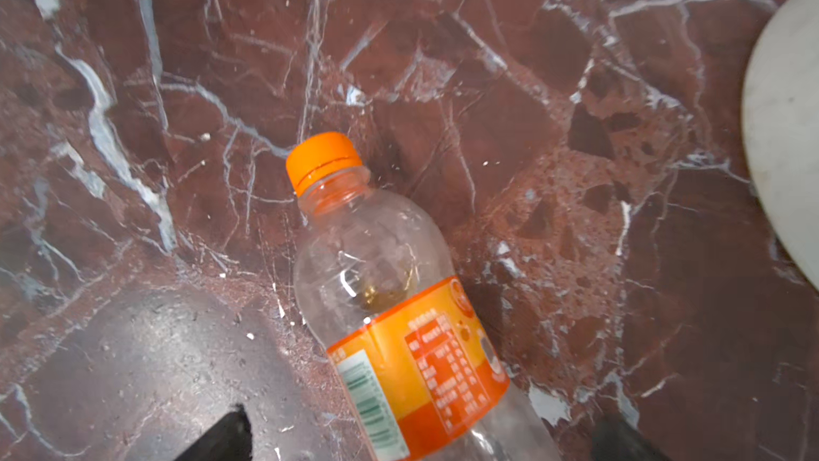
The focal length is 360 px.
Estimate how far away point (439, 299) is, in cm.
12.2
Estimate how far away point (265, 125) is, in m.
0.190
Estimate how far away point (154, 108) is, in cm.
19.0
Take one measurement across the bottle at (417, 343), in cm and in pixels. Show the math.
Real span ≈ 5.1 cm
Opposite edges: (339, 376), (477, 319)
Apparent span = √((477 - 339)² + (376 - 319)²) = 149 px
